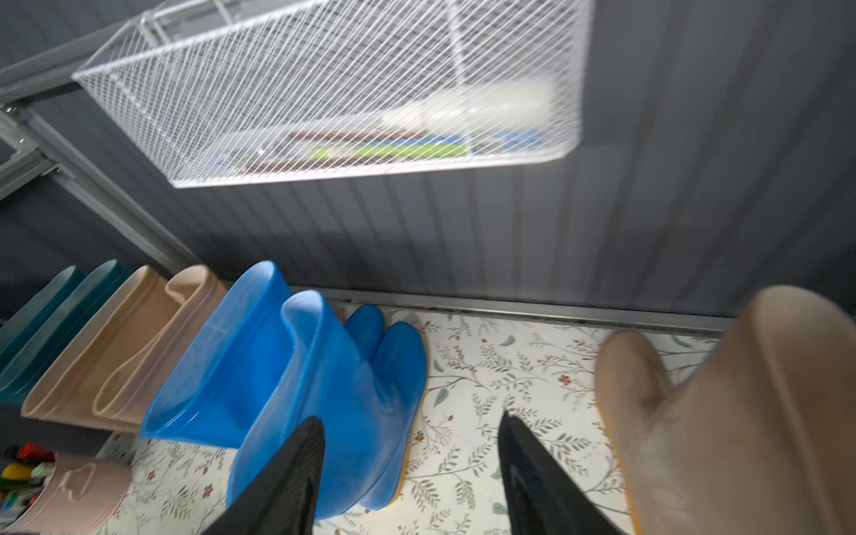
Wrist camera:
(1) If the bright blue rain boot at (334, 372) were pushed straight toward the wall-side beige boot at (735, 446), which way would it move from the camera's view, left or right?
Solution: right
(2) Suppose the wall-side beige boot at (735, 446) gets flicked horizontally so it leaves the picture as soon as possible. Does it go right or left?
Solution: right
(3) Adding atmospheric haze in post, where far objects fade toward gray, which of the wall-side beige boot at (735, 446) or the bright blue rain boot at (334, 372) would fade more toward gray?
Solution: the bright blue rain boot
